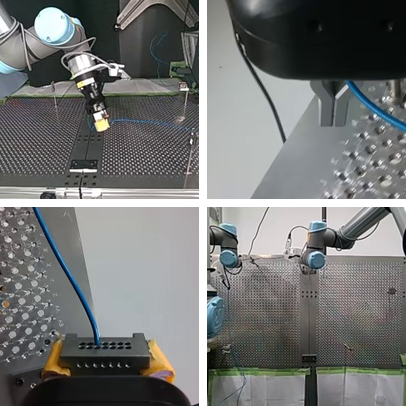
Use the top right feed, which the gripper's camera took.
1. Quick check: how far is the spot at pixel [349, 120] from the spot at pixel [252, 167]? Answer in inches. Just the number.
33.3
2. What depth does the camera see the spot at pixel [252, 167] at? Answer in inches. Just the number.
42.0
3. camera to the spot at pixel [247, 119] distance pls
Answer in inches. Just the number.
47.0
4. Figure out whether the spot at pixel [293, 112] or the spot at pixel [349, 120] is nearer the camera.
spot at pixel [349, 120]
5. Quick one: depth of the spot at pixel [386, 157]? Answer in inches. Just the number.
9.8
